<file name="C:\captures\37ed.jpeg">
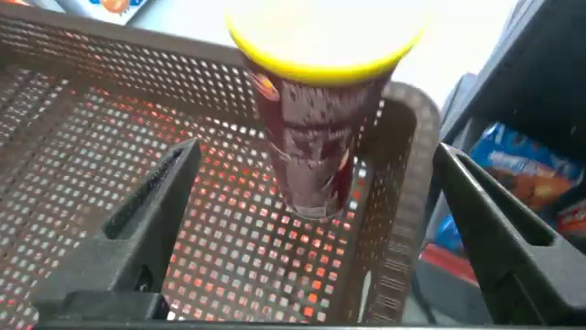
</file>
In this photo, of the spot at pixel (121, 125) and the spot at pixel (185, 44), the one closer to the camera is the spot at pixel (185, 44).
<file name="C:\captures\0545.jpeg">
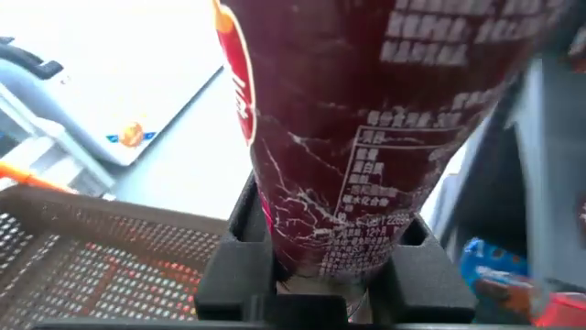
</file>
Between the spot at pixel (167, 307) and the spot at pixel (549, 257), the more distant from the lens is the spot at pixel (167, 307).
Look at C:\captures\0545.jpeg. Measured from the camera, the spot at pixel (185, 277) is 379 millimeters away.
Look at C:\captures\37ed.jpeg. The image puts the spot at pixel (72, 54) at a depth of 351 millimeters.
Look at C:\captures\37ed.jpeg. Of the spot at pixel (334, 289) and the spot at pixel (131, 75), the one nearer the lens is the spot at pixel (334, 289).
